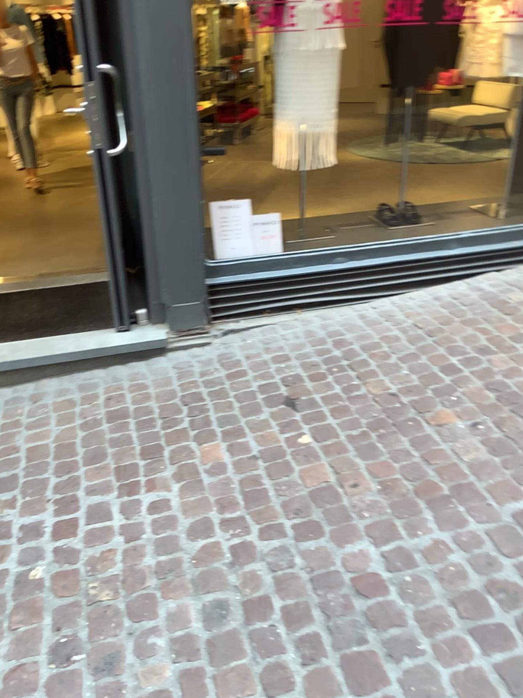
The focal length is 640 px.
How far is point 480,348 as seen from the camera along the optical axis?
9.63 ft

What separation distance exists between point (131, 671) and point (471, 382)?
1728 millimetres

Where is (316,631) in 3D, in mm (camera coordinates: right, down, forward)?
(149, 765, 1773)

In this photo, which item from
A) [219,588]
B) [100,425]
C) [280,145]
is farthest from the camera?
[280,145]

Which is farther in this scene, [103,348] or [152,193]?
[103,348]

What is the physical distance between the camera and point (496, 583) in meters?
1.86

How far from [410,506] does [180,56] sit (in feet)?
6.70

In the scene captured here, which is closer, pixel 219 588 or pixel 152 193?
pixel 219 588

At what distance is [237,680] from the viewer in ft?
5.48

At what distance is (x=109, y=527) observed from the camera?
218 centimetres

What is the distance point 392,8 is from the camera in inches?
130

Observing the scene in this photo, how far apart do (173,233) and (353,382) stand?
1095 millimetres

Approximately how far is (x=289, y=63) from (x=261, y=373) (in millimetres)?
1567

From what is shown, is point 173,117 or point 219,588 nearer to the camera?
point 219,588

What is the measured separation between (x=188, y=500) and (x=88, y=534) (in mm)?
353

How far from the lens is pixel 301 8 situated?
10.1 feet

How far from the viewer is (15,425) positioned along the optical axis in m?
2.76

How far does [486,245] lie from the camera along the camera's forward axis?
3744mm

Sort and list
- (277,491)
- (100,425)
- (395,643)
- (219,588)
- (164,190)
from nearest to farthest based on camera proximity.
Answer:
(395,643), (219,588), (277,491), (100,425), (164,190)

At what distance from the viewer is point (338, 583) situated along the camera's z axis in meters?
1.91

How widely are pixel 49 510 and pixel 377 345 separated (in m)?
1.64

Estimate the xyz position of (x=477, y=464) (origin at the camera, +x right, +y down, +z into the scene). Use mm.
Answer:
(758, 404, 2288)

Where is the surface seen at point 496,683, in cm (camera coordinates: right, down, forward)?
(57, 81, 160)
